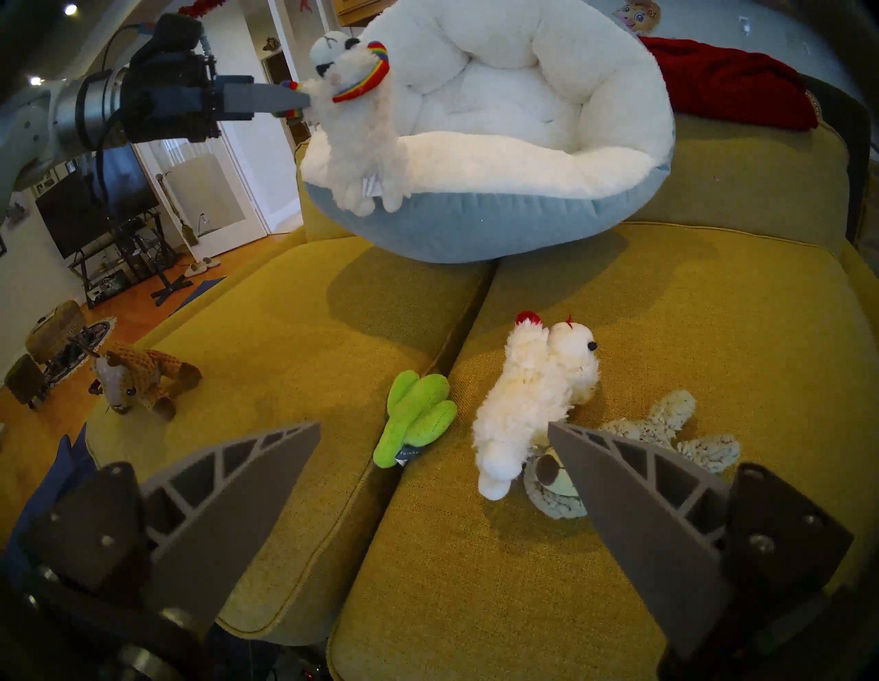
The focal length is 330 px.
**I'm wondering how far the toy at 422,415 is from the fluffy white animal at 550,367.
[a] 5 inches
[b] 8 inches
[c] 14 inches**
[a]

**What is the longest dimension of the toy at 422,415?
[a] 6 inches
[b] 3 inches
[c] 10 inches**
[b]

